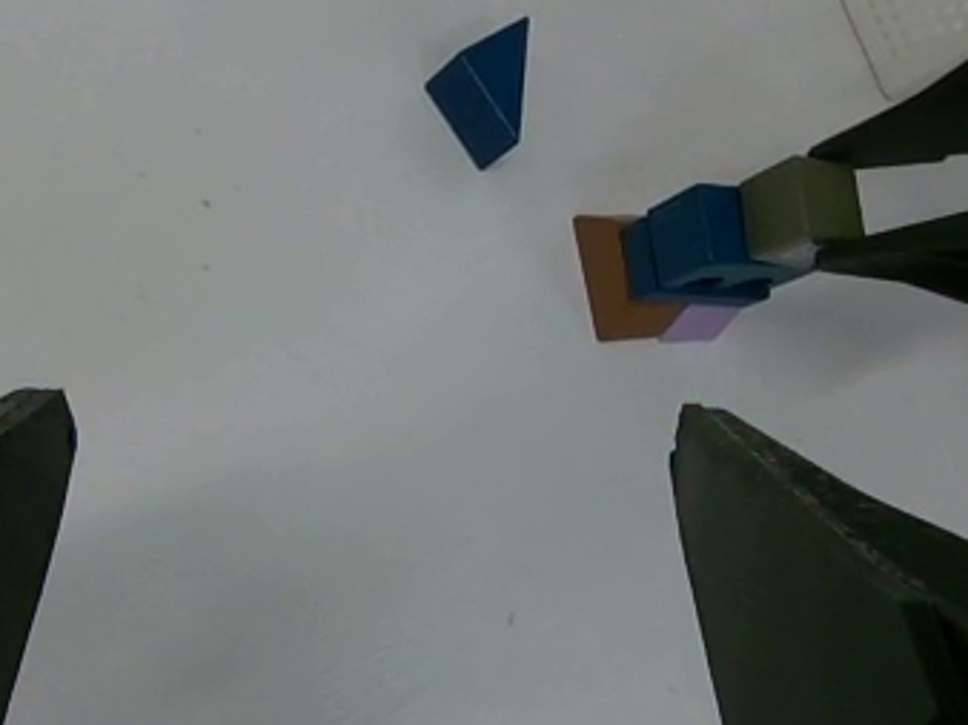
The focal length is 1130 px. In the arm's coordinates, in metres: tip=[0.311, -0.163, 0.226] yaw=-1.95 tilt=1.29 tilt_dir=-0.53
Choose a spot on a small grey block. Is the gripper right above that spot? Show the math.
Small grey block: at (800, 204)
Spot straight below the gripper: (53, 587)
Gap right in the picture ≈ 0.211 m
Gap up in the picture ≈ 0.128 m
Picture right, in the arm's axes = (cos(yaw), sin(yaw)) = (cos(-1.95), sin(-1.95)) = (-0.370, -0.929)
Picture up, in the arm's axes = (-sin(yaw), cos(yaw)) = (0.929, -0.370)
Move = gap right × picture right + gap up × picture up = 0.211 × (-0.370, -0.929) + 0.128 × (0.929, -0.370) = (0.041, -0.243) m
Target = tip + move = (0.311, -0.163) + (0.041, -0.243) = (0.352, -0.406) m
Length of the move = √(0.041² + (-0.243)²) = 0.246 m
Lined up (within 0.02 m)? 0.246 ≥ 0.02, so no
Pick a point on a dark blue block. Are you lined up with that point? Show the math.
Dark blue block: at (476, 90)
Spot straight below the gripper: (53, 587)
Gap right in the picture ≈ 0.126 m
Gap up in the picture ≈ 0.185 m
Picture right, in the arm's axes = (cos(yaw), sin(yaw)) = (cos(-1.95), sin(-1.95)) = (-0.370, -0.929)
Picture up, in the arm's axes = (-sin(yaw), cos(yaw)) = (0.929, -0.370)
Move = gap right × picture right + gap up × picture up = 0.126 × (-0.370, -0.929) + 0.185 × (0.929, -0.370) = (0.125, -0.186) m
Target = tip + move = (0.311, -0.163) + (0.125, -0.186) = (0.436, -0.349) m
Length of the move = √(0.125² + (-0.186)²) = 0.224 m
Lined up (within 0.02 m)? 0.224 ≥ 0.02, so no
